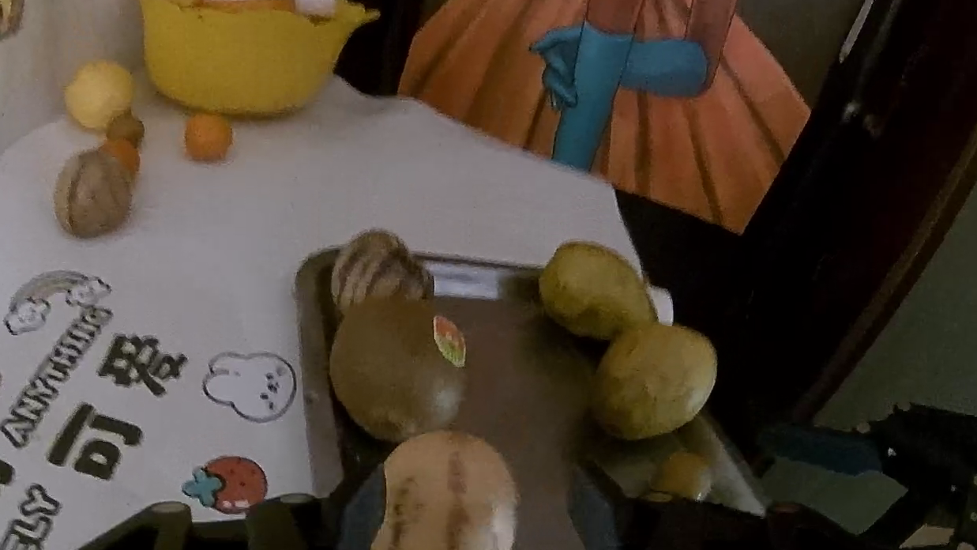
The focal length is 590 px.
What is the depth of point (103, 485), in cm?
17.5
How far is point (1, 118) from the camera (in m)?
0.28
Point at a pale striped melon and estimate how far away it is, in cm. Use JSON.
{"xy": [445, 514], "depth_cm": 16.6}
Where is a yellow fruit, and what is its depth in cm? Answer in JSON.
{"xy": [97, 96], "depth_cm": 33.6}
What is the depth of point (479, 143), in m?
0.56
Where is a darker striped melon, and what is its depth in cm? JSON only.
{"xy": [377, 269], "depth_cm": 26.1}
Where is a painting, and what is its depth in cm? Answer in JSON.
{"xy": [630, 20], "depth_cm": 71.1}
